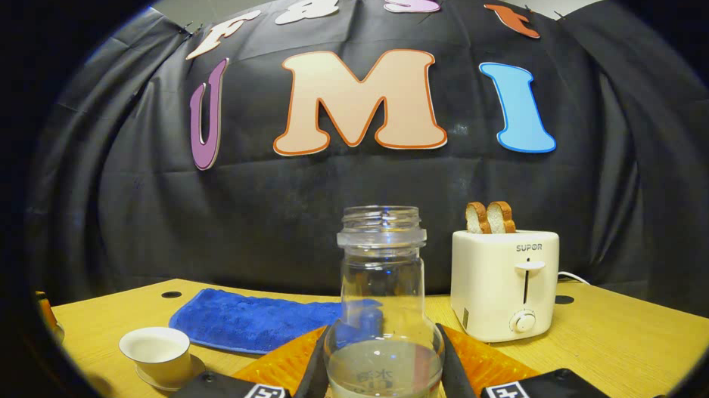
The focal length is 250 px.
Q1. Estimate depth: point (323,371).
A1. 89 mm.

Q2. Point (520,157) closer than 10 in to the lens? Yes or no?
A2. No

